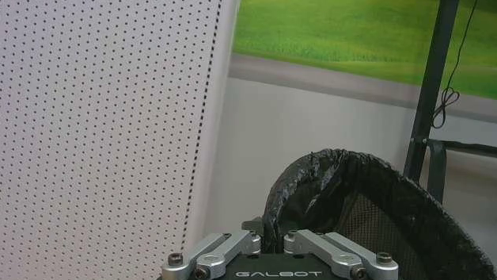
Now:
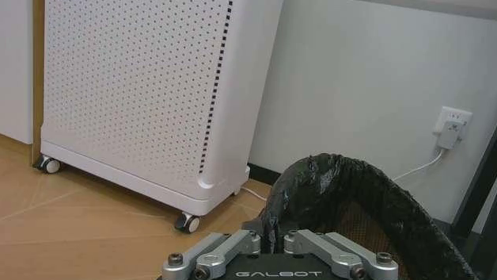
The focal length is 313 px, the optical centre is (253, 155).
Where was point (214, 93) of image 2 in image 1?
[189, 200]
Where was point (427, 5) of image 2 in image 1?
[336, 92]
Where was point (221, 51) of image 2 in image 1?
[196, 158]
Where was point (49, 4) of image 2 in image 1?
out of view
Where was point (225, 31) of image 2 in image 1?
[200, 137]
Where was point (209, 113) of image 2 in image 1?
[185, 221]
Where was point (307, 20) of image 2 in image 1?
[237, 102]
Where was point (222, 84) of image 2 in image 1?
[198, 190]
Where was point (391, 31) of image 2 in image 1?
[311, 112]
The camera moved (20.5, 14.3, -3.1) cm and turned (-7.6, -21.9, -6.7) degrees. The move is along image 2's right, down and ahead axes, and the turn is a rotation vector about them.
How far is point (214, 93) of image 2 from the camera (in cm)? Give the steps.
In image 1: (189, 200)
Lens distortion: small
With the camera's turn undone = (189, 200) rotated by (7.6, 21.9, 6.7) degrees = (308, 157)
Parallax in x = 308 - 214 = 94 px
Pixels from centre = 308 - 253 = 55 px
Depth = (focal length * move right - pixels from centre * move ahead) / parallax = (313 * 20.5 - 55 * (-3.1)) / 94 = (6416.5 - (-170.5)) / 94 = 6587 / 94 = 70.1 cm
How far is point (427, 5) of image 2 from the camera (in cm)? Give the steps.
In image 1: (336, 92)
Lens distortion: small
With the camera's turn undone = (336, 92) rotated by (7.6, 21.9, 6.7) degrees = (506, 49)
Parallax in x = 506 - 427 = 79 px
Pixels from centre = 506 - 253 = 253 px
Depth = (focal length * move right - pixels from centre * move ahead) / parallax = (313 * 20.5 - 253 * (-3.1)) / 79 = (6416.5 - (-784.3)) / 79 = 7200.8 / 79 = 91.1 cm
